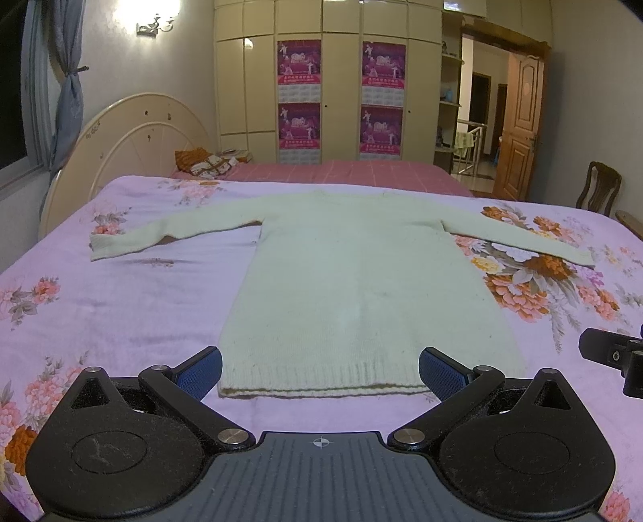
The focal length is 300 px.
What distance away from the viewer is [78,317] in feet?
1.122

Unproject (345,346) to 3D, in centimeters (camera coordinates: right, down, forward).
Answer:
(2.3, 7.4, 33.3)

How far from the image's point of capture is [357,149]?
2678 millimetres

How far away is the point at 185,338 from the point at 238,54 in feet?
9.464

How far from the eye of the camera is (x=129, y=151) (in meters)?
1.300

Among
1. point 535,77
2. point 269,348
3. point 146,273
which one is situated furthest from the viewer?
point 535,77

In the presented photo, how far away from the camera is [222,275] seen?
0.442 m

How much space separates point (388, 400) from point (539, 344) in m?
0.240

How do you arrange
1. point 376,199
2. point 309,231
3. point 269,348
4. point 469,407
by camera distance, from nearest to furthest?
point 469,407
point 269,348
point 309,231
point 376,199

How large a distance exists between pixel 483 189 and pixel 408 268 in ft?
13.241

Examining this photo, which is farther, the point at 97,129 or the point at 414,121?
the point at 414,121

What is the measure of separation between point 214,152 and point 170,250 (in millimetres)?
2385

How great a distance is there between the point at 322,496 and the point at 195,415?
0.041 meters

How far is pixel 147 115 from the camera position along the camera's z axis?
4.554 feet

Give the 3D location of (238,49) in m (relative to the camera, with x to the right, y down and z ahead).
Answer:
(-0.800, -2.142, 2.107)

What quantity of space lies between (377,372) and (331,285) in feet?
0.528

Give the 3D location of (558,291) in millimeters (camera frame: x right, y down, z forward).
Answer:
(417, 20, 421)

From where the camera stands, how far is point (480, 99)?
4740mm

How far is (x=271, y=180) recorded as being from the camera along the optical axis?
190.4 centimetres

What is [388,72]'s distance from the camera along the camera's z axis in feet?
7.350

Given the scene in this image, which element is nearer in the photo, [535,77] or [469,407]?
[469,407]

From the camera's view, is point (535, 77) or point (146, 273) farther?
point (535, 77)

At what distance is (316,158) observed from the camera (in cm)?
273.4
